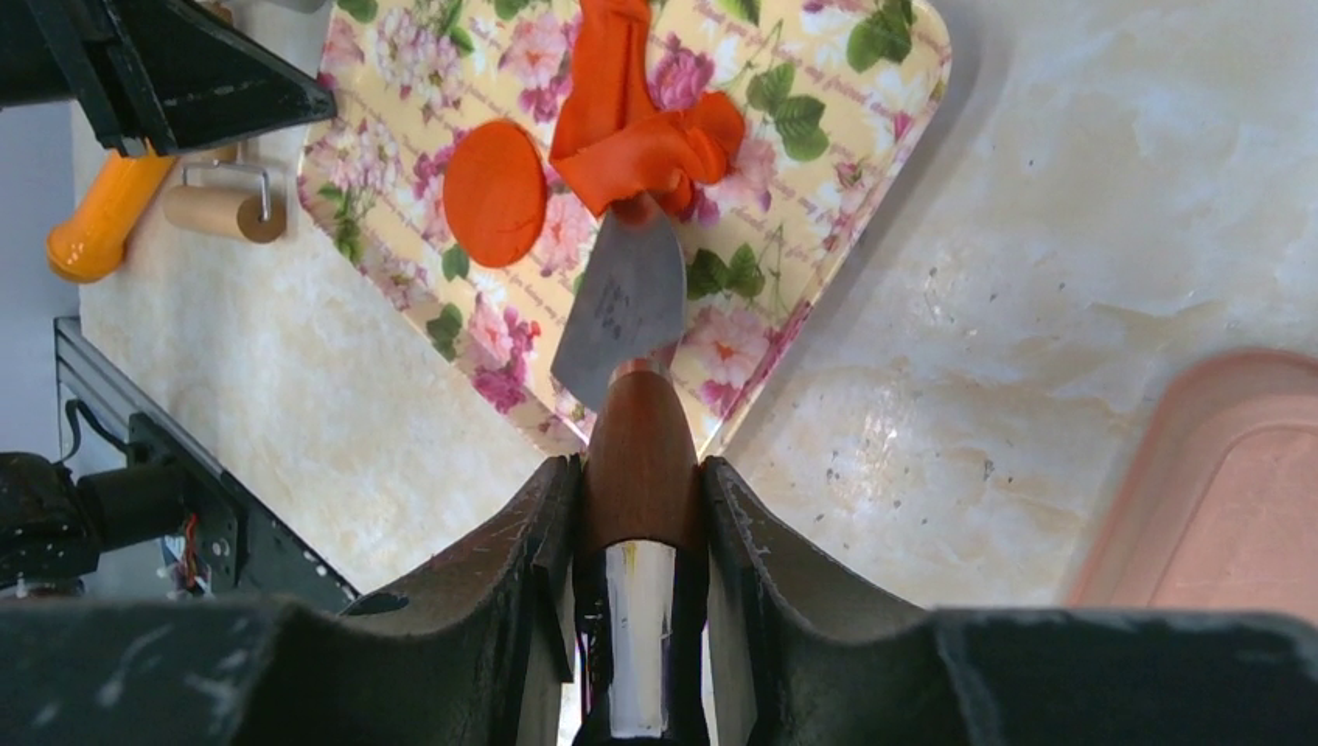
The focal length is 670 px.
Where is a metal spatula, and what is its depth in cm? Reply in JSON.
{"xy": [602, 333], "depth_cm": 24.5}
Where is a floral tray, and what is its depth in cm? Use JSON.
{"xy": [437, 66], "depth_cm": 31.7}
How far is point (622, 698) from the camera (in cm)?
10.4
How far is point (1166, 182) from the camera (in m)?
0.176
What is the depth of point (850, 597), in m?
0.075
